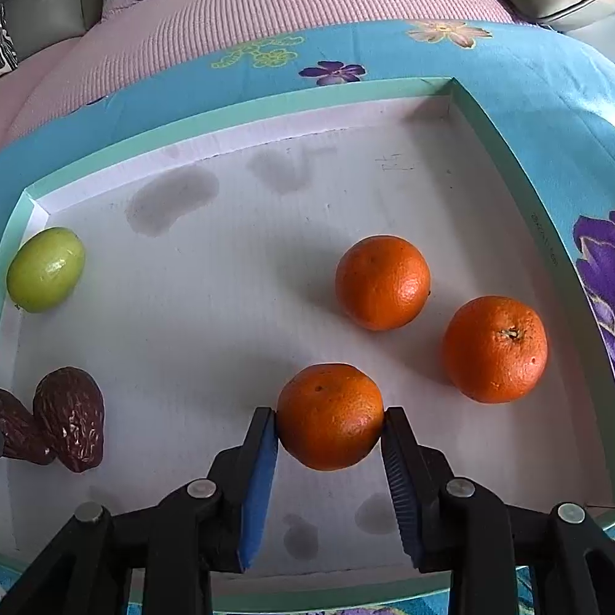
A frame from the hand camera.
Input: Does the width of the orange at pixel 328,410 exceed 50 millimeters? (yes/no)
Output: no
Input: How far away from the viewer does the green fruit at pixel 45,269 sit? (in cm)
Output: 15.2
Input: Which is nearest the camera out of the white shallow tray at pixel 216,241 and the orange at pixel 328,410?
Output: orange
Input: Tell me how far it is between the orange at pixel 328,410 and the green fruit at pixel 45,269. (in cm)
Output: 15.9
